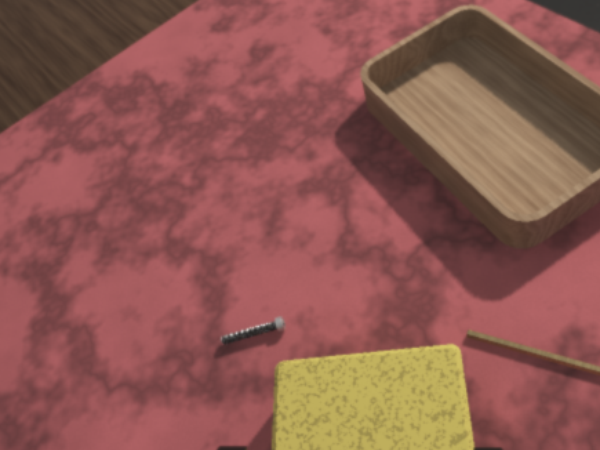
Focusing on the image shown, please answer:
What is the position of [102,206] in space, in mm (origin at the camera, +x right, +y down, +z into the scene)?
(-102, -9, 305)

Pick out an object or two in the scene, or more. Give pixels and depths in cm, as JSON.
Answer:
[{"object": "bolt", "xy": [255, 330], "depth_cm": 23.7}, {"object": "hex key", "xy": [575, 363], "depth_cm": 19.6}, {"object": "tray", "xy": [505, 123], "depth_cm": 26.4}]

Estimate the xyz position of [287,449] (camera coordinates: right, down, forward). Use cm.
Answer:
(-0.4, 7.4, 18.6)

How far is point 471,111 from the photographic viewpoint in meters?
0.273

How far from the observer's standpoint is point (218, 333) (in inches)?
9.68

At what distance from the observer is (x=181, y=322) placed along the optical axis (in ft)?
0.833

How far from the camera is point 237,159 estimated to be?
0.982 feet

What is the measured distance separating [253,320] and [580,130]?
0.170m

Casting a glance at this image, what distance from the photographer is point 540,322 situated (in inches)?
8.30

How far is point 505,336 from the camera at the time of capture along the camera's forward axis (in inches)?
8.33

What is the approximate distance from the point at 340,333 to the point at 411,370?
47 mm

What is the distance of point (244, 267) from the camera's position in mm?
261

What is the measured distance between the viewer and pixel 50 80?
37.9 cm
